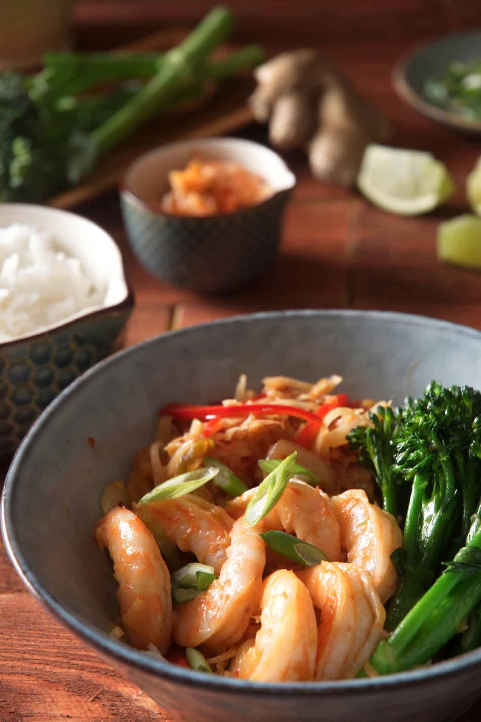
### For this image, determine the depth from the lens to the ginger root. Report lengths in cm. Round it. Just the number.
79

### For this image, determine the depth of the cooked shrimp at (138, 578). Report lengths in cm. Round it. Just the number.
44

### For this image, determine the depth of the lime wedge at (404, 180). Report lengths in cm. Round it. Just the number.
74

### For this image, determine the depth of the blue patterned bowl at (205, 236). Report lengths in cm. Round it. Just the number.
64

